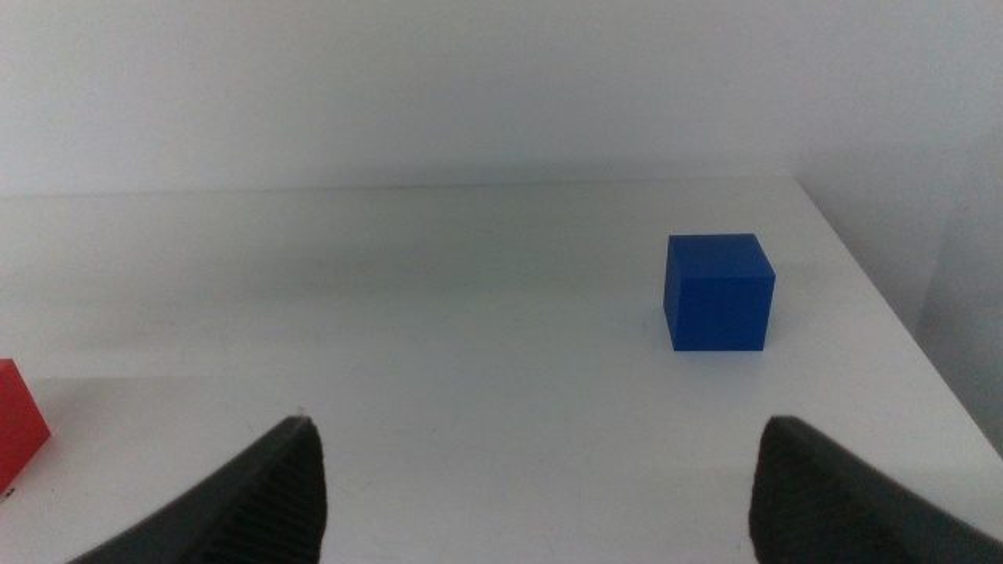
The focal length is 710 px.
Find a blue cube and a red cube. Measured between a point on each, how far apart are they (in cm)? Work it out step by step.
Blue cube: pixel (720, 293), depth ≈ 39.1 cm
Red cube: pixel (16, 422), depth ≈ 34.7 cm
Offset across the image ≈ 36.3 cm
Depth offset = 39.1 − 34.7 = 4.4 cm
Total distance = √(offset across the image² + depth offset²) = √(36.3² + 4.4²) = 36.6 cm
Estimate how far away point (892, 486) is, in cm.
9.2
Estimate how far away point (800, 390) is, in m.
0.384
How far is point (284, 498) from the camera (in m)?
0.099
